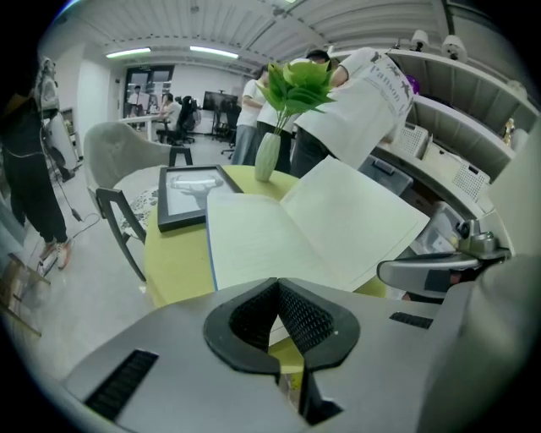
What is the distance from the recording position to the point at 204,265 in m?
0.128

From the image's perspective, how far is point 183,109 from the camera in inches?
67.39

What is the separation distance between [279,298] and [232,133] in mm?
3027

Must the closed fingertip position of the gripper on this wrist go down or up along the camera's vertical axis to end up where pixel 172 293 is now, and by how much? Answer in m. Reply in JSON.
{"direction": "down", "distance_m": 0.024}

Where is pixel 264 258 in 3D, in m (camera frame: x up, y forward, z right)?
(-0.052, 0.147, -0.012)

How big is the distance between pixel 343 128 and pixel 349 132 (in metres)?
0.033

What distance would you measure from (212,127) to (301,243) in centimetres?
545.4

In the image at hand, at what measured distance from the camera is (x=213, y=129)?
3943mm

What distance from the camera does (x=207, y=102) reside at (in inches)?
131.25

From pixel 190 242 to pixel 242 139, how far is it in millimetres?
1449

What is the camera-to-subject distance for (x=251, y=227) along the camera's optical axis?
0.176 meters

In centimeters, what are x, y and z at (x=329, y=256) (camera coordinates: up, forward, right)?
(-6.0, 17.0, 7.9)

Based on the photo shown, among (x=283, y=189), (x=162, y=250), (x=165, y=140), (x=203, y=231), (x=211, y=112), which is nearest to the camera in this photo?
(x=162, y=250)

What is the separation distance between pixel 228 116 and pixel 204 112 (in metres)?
2.431

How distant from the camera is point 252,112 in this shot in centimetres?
115.2

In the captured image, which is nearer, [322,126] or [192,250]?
[192,250]

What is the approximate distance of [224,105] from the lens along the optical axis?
3.523m

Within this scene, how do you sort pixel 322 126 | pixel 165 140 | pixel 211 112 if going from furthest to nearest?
1. pixel 211 112
2. pixel 165 140
3. pixel 322 126

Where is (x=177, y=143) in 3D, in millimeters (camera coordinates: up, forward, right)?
(1617, 2246, -2180)

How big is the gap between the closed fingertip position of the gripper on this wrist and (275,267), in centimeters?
3.3

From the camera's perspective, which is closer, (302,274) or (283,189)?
(302,274)

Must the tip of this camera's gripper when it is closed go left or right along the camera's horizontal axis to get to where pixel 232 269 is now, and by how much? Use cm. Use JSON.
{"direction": "left", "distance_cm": 5.2}

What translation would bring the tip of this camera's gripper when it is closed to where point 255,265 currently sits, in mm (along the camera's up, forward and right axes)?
(-3, 28, -28)

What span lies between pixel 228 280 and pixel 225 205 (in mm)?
113

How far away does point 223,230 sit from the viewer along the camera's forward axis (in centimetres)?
15.9

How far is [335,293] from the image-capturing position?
71 millimetres

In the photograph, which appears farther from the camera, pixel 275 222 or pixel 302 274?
pixel 275 222
